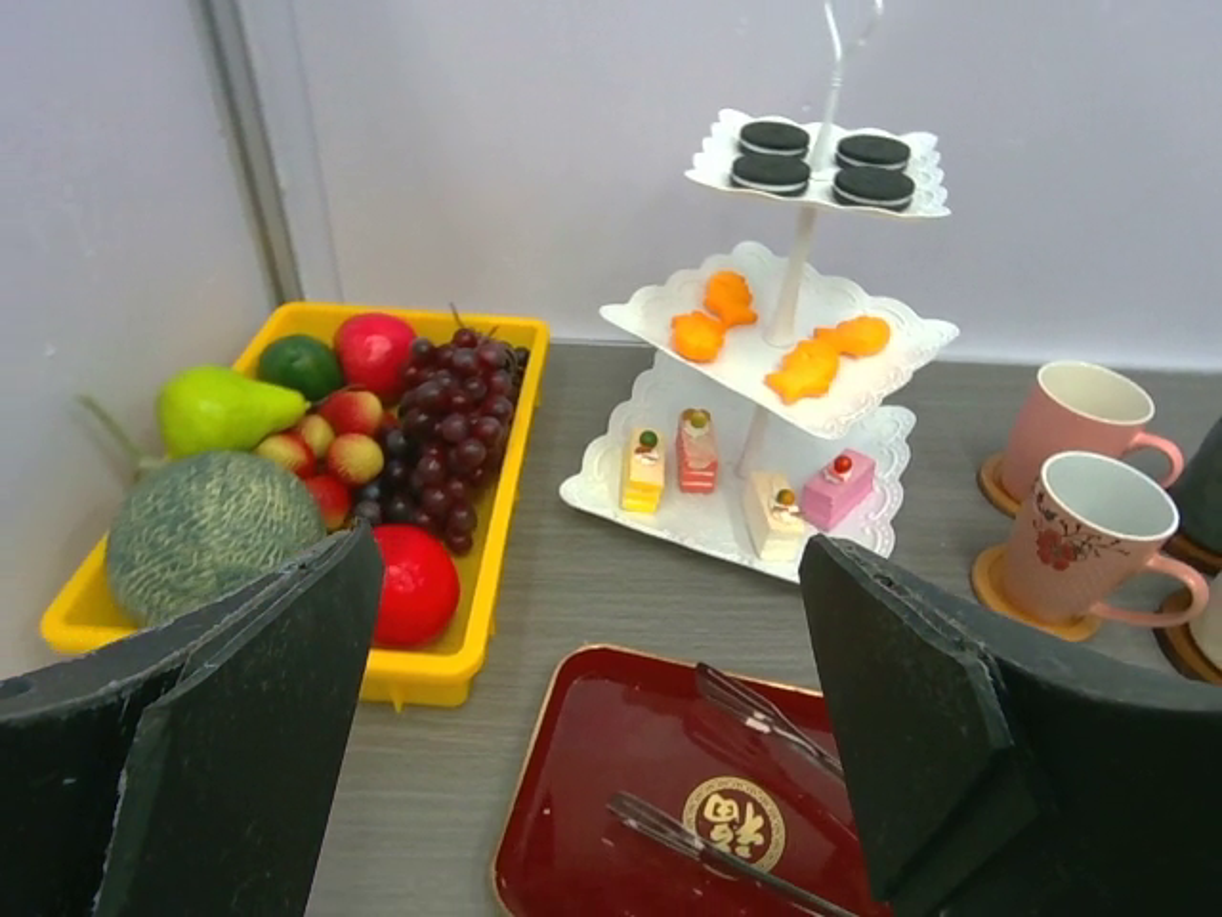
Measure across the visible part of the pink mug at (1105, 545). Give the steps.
Actual size ≈ 10.7 cm
Opposite edges: (1103, 616), (1109, 457)
Size in pixels = sqrt((1109 - 1103)^2 + (616 - 457)^2) = 159 px
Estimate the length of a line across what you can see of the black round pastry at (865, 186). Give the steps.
Actual size ≈ 4.3 cm
Opposite edges: (835, 183), (913, 192)
Size in pixels = sqrt((913 - 835)^2 + (192 - 183)^2) = 79 px
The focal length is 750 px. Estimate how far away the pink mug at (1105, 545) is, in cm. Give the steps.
Depth = focal length * actual size / size in pixels = 750 * 10.7 / 159 = 50.5 cm
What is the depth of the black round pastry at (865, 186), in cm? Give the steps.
Depth = focal length * actual size / size in pixels = 750 * 4.3 / 79 = 40.8 cm
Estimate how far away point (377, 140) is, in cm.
67.0
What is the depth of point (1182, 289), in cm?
77.1
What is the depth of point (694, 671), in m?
0.467
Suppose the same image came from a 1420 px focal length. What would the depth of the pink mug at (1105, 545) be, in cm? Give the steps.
Depth = focal length * actual size / size in pixels = 1420 * 10.7 / 159 = 95.6 cm
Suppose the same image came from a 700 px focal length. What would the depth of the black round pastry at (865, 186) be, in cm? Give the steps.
Depth = focal length * actual size / size in pixels = 700 * 4.3 / 79 = 38.1 cm
